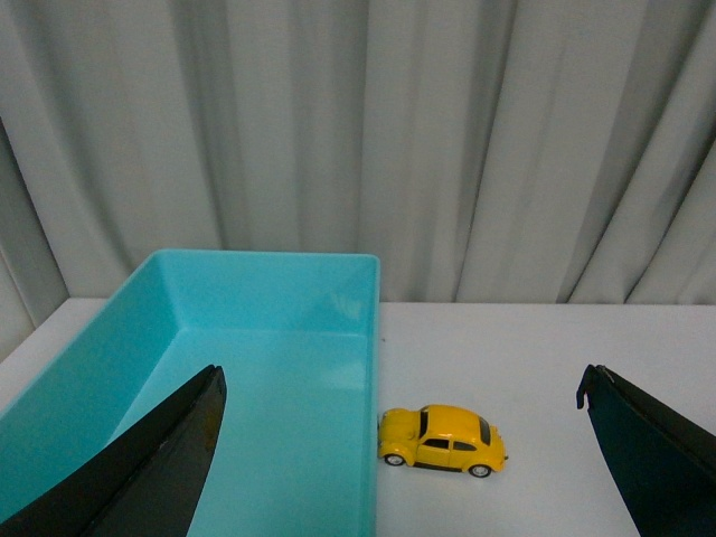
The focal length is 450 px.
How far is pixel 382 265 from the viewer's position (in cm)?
55.0

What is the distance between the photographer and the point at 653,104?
442 millimetres

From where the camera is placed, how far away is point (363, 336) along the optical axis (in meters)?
0.512

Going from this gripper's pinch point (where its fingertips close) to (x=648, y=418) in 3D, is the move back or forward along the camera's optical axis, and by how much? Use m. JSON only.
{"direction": "back", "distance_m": 0.021}

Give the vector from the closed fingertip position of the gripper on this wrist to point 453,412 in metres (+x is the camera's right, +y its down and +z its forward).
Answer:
(0.072, 0.094, 0.273)

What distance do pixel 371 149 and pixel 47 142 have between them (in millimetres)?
331

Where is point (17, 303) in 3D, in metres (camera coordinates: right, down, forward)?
(-0.385, 0.032, 0.500)

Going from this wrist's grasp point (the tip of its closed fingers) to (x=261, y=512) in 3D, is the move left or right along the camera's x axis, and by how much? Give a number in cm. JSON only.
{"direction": "left", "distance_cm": 8.2}

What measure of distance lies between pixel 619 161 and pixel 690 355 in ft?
0.770

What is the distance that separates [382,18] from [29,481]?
44.7cm

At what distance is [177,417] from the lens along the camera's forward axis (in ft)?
0.260

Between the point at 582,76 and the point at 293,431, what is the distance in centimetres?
41.6

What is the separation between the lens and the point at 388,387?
0.451 metres

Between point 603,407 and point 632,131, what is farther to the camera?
point 632,131

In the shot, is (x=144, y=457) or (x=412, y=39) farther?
(x=412, y=39)

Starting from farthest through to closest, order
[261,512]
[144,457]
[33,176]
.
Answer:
[33,176], [261,512], [144,457]

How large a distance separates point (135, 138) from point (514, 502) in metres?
0.485

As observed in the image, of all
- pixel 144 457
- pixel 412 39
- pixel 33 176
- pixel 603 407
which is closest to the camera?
pixel 144 457

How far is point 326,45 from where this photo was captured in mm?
413

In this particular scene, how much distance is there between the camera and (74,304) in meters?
0.567

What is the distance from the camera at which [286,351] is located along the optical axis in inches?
19.21

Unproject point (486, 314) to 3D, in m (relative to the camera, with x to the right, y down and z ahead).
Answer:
(0.161, 0.050, 0.558)

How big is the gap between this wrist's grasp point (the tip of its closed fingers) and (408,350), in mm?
404

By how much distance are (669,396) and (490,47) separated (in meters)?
0.390

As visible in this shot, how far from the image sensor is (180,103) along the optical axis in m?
0.425

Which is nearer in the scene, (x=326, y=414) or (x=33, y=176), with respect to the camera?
(x=326, y=414)

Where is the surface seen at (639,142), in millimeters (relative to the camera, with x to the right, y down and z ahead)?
(294, -138, 462)
